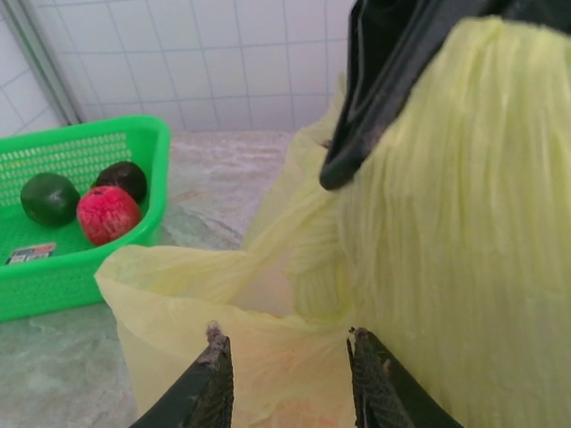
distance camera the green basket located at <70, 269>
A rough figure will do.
The depth is 34 cm.
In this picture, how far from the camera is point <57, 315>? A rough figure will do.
Close to 40 cm.
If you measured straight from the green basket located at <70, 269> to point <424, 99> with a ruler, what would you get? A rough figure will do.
roughly 36 cm
